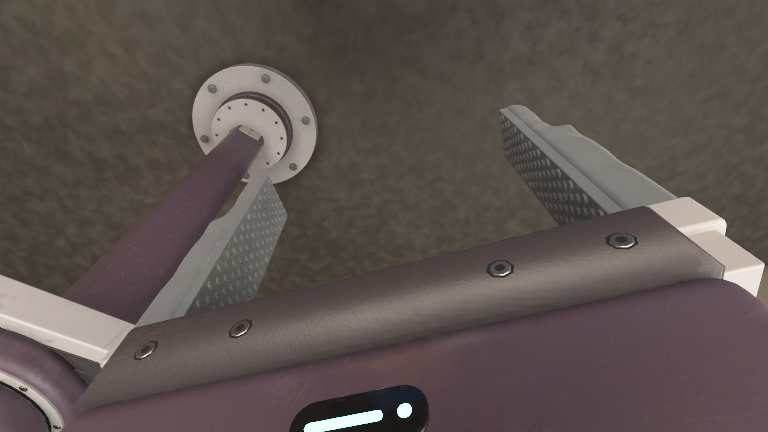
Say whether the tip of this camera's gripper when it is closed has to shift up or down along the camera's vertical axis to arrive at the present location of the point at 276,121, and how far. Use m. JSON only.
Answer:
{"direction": "up", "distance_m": 0.239}

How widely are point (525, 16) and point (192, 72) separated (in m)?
0.952

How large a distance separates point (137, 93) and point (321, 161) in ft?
1.846

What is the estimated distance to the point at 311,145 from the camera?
1.172 meters

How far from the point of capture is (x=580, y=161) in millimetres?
112

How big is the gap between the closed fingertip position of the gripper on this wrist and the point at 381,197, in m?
1.137

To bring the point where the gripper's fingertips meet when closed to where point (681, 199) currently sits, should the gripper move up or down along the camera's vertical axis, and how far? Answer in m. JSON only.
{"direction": "down", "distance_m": 0.020}

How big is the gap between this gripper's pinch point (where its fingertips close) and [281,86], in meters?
1.005

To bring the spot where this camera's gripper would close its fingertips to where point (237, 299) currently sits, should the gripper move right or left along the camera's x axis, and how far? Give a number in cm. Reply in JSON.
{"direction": "left", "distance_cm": 5.1}

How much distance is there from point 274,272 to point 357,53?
84.4 centimetres

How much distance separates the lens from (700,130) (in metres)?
1.245

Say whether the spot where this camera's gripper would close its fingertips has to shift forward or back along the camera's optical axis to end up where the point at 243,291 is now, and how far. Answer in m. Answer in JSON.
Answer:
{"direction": "back", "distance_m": 0.048}

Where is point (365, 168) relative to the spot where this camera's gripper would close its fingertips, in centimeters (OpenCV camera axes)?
(-6.2, -13.3, 108.1)

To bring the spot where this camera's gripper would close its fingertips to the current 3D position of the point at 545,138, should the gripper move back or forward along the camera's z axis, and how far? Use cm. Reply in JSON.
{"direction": "back", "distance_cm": 5.3}

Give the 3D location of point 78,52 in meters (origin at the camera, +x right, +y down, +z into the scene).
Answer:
(-0.846, -0.453, 1.062)

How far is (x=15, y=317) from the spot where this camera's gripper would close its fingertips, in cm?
27.4

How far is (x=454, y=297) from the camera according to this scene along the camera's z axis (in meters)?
0.065

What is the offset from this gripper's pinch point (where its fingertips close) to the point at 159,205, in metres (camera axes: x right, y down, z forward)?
(-0.382, 0.006, 0.466)

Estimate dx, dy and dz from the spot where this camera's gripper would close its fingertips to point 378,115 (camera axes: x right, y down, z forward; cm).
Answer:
(-1.8, -28.6, 99.6)

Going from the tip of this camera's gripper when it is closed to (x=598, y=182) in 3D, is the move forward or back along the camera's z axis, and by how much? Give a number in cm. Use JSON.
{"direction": "back", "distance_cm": 8.4}
